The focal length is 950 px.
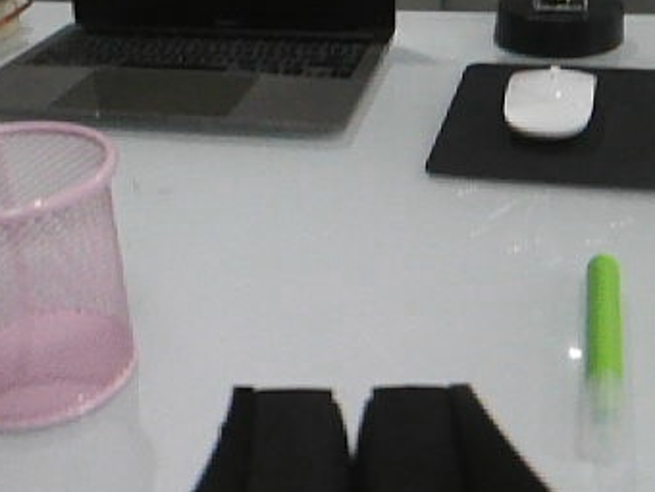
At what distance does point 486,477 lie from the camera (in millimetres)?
94

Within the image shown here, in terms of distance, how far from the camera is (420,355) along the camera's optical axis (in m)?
0.426

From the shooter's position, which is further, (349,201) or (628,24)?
(628,24)

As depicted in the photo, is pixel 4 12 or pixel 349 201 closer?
pixel 349 201

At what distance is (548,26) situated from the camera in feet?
2.459

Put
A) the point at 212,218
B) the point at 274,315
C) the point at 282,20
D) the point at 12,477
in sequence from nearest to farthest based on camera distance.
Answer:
the point at 12,477 < the point at 274,315 < the point at 212,218 < the point at 282,20

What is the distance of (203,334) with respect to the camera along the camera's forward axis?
1.469ft

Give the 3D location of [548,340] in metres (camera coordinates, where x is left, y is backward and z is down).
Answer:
(-0.100, -0.432, 0.043)

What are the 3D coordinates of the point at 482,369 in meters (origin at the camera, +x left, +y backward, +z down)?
(-0.067, -0.415, 0.053)

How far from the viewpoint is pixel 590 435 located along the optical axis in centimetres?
37.6

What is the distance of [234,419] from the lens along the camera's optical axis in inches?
4.25

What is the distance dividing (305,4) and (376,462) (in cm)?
74.9

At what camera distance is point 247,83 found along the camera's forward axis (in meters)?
0.709

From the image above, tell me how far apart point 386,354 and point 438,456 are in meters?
0.327

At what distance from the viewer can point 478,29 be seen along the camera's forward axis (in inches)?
32.71

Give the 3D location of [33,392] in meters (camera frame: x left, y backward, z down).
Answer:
(0.119, -0.389, 0.059)

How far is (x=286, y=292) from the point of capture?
476 mm

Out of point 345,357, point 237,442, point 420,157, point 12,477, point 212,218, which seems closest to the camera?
point 237,442

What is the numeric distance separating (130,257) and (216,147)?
0.145m

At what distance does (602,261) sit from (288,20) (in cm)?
45.0

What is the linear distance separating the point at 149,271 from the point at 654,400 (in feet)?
0.842

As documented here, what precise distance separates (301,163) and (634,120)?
8.97 inches

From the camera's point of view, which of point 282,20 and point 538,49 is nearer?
point 538,49
